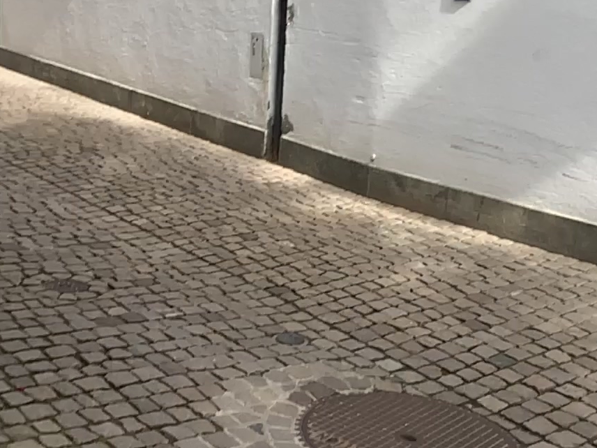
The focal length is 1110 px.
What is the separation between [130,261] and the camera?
4.80m

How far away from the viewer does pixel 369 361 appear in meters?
4.06

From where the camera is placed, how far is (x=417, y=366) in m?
4.05

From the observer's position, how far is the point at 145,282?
457 cm
